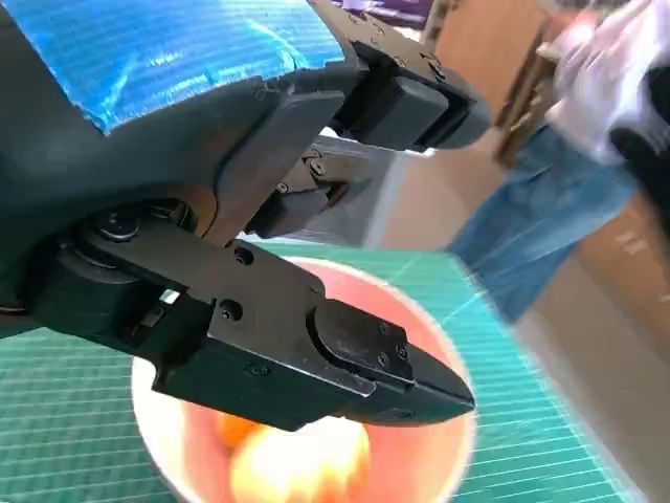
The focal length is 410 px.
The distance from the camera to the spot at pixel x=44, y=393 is 27.8 centimetres.
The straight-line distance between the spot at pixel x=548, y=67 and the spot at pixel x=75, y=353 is 282.1 centimetres.
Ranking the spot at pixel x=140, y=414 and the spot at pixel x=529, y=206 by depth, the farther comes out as the spot at pixel x=529, y=206.
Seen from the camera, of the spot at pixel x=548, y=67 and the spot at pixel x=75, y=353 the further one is the spot at pixel x=548, y=67.
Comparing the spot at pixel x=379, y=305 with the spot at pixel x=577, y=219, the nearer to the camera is the spot at pixel x=379, y=305.
